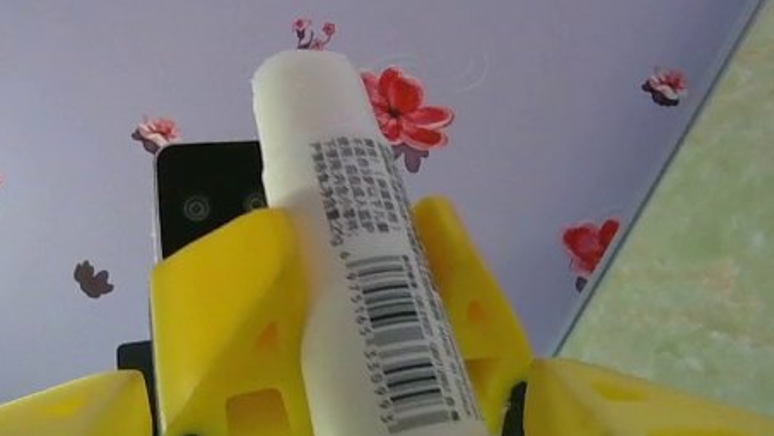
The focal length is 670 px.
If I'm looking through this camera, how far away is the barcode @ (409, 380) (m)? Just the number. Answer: 0.092
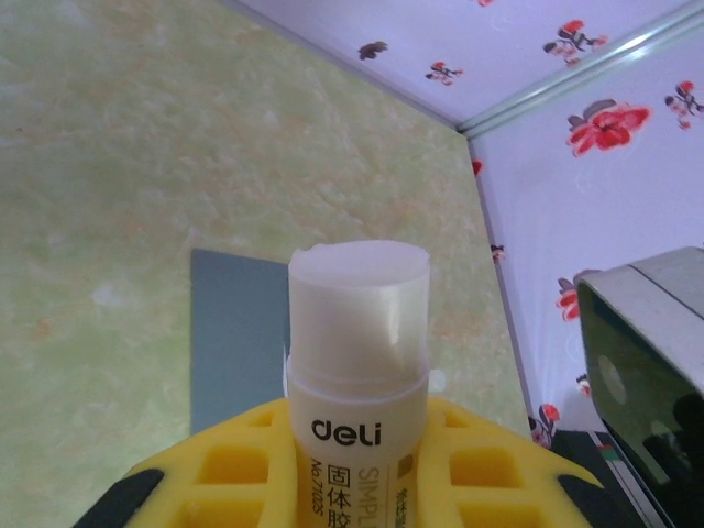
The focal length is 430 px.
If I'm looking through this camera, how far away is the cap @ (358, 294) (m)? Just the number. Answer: 0.061
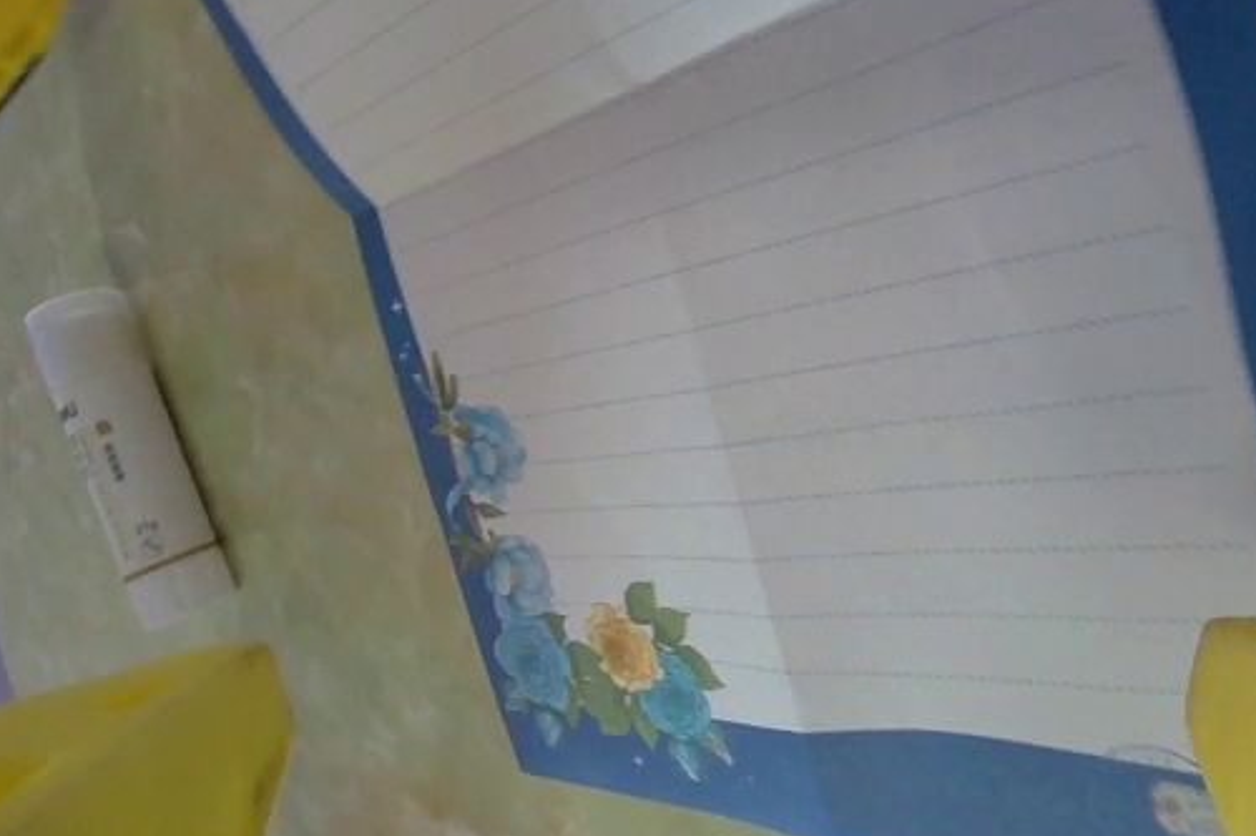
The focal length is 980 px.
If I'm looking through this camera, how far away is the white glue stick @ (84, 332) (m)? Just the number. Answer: 0.275
